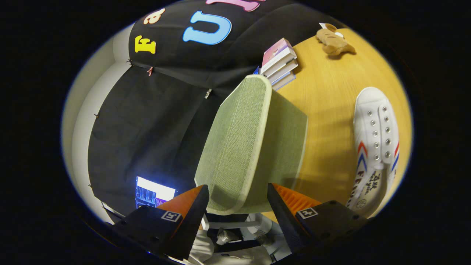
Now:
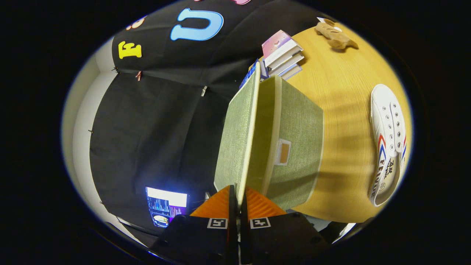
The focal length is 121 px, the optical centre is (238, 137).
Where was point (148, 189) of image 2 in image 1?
[138, 179]
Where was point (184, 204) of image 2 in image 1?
[169, 199]
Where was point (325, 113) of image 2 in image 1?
[308, 122]
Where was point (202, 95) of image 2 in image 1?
[206, 97]
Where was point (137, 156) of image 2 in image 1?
[135, 146]
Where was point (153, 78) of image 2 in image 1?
[163, 75]
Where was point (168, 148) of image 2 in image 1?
[165, 143]
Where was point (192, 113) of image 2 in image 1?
[193, 113]
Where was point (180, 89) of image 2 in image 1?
[186, 89]
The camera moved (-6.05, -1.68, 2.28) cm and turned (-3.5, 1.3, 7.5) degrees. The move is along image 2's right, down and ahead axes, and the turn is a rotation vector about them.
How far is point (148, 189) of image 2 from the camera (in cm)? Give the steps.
Same point in image 1: (138, 179)
Lens distortion: too large to triangulate
Depth ≈ 62.5 cm
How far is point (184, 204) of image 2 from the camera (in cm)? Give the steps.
Same point in image 1: (169, 199)
Lens distortion: too large to triangulate
Depth ≈ 73.0 cm
